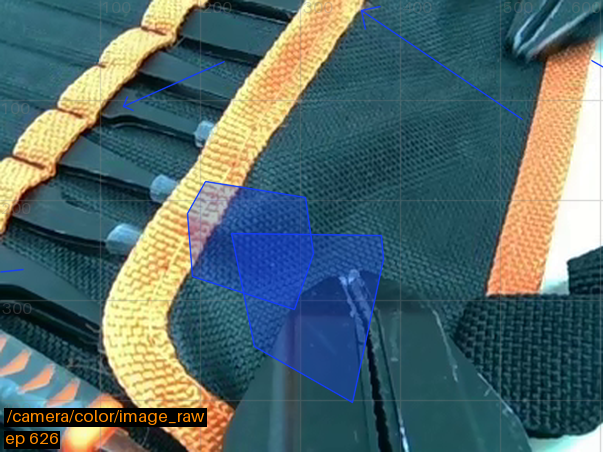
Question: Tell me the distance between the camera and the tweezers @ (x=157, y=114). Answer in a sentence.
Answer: The tweezers @ (x=157, y=114) are at a depth of 13.3 cm.

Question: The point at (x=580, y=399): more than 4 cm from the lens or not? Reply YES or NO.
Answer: YES

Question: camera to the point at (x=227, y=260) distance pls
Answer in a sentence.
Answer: From where the picture was taken, the point at (x=227, y=260) is about 10.3 cm away.

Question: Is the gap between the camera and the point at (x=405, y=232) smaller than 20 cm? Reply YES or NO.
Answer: YES

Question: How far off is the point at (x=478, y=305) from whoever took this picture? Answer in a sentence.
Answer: The point at (x=478, y=305) lies at roughly 10.0 cm from the camera.

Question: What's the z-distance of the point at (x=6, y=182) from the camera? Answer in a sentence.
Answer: Relative to the camera, the point at (x=6, y=182) sits at a depth of 11.9 cm.

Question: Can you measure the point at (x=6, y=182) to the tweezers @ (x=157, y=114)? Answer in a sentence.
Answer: The real-world distance between the point at (x=6, y=182) and the tweezers @ (x=157, y=114) is approximately 3.4 cm.

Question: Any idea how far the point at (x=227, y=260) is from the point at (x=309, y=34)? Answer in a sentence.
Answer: The distance separating the point at (x=227, y=260) and the point at (x=309, y=34) is roughly 5.8 cm.

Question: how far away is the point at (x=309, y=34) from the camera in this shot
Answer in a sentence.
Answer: Looking through the camera, the point at (x=309, y=34) is about 13.3 cm away.

